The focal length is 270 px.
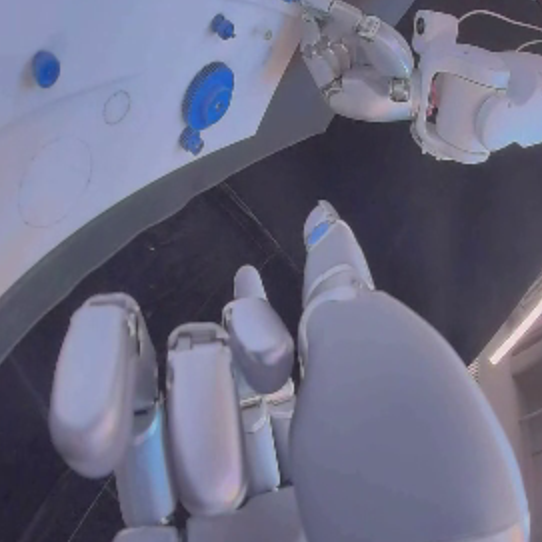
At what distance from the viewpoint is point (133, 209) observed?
292 millimetres

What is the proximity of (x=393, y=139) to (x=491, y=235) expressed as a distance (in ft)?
1.542

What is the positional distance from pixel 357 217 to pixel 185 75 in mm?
800

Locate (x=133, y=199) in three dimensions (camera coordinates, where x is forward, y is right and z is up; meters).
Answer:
(0.281, -0.151, 0.065)

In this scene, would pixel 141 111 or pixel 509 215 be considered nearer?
pixel 141 111

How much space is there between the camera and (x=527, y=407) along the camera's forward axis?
5.732 feet

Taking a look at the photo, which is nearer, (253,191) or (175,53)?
(175,53)

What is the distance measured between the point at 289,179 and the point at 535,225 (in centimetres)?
95.1

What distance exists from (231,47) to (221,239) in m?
0.753

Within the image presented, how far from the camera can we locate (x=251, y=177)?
989 mm

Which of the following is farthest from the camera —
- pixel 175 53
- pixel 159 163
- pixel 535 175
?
pixel 535 175

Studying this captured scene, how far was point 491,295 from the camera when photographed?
857mm

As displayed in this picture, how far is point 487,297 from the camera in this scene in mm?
864

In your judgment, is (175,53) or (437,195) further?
(437,195)

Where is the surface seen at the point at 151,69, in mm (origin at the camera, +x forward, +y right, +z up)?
(190, -98, 128)

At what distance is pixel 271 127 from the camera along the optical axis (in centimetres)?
47.2

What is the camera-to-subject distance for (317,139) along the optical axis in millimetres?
884

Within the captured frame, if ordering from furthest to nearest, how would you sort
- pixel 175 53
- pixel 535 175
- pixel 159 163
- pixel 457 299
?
pixel 457 299, pixel 535 175, pixel 159 163, pixel 175 53

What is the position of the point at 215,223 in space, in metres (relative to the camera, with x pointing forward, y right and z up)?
(0.990, -0.204, 0.141)

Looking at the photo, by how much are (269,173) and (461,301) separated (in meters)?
0.851

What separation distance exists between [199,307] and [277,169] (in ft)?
1.510

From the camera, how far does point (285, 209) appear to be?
993 millimetres

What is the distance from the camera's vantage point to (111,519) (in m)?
0.571
